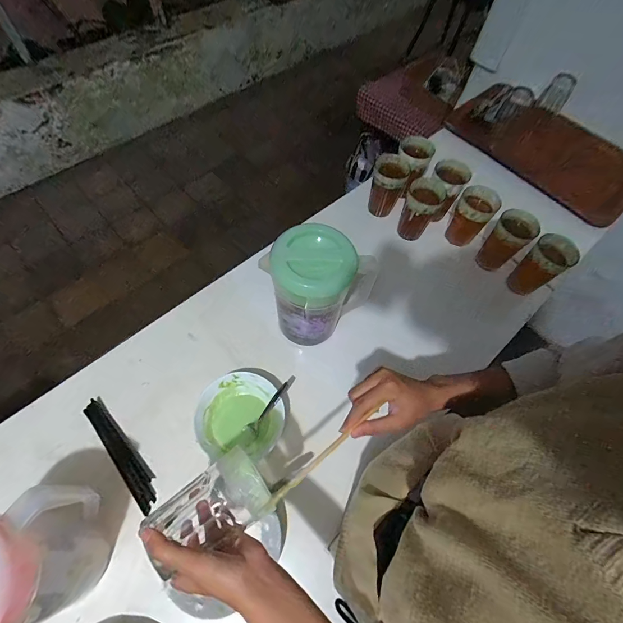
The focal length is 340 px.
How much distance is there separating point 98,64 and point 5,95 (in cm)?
41.3

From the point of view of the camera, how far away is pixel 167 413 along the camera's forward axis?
2.011 feet

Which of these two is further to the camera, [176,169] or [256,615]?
[176,169]

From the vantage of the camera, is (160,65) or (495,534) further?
(160,65)

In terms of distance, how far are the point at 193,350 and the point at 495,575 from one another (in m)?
0.57

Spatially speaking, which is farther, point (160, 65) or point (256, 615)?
point (160, 65)

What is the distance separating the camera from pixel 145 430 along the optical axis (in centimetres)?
59.1

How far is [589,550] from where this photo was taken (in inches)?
6.76

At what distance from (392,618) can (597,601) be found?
158mm

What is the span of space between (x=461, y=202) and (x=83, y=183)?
5.635 feet

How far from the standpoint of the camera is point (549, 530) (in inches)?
7.71

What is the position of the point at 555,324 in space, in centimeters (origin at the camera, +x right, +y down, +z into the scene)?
(86.8, 4.5, 121.8)

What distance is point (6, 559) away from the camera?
326 millimetres

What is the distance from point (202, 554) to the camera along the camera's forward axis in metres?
0.32

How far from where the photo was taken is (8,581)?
322 millimetres

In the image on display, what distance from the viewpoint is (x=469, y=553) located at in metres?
0.22

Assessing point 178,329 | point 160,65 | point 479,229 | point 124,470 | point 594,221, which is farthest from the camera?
point 160,65

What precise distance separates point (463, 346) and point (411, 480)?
1.614 feet

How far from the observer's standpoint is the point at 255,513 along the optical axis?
357 mm

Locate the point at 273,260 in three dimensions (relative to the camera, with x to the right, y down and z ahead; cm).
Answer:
(-5.4, -7.3, 48.5)

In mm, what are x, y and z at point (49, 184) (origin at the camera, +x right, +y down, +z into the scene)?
(-1321, -637, 1727)

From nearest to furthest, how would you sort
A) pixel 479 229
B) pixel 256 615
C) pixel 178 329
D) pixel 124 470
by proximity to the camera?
pixel 256 615, pixel 124 470, pixel 178 329, pixel 479 229

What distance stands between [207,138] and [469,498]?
6.915 ft
